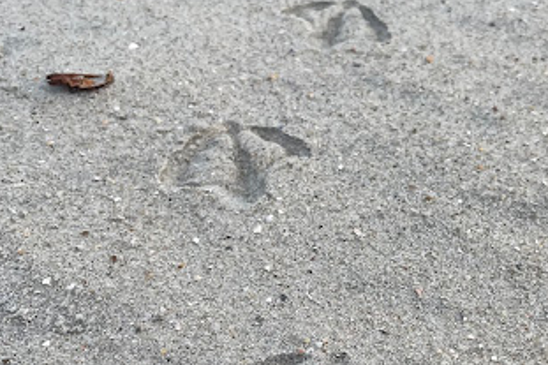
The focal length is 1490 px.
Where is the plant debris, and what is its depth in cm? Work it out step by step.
Pixel: (80, 80)
Endpoints: (46, 78), (113, 80)
Apparent span = sqrt((113 - 46)^2 + (80 - 78)^2) = 67 px
True span: about 4.3 cm
Distance = focal length * true span / apparent span = 1490 * 4.3 / 67 = 95.6 cm
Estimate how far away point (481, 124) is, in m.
0.941
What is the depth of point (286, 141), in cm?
92.8
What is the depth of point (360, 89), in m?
0.970
